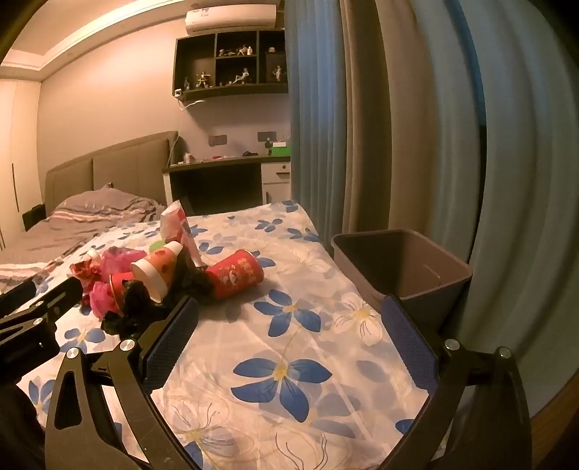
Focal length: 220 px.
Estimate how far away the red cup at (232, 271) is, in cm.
33.9
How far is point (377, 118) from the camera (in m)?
0.49
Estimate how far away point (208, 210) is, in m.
1.73
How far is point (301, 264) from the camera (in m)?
0.46
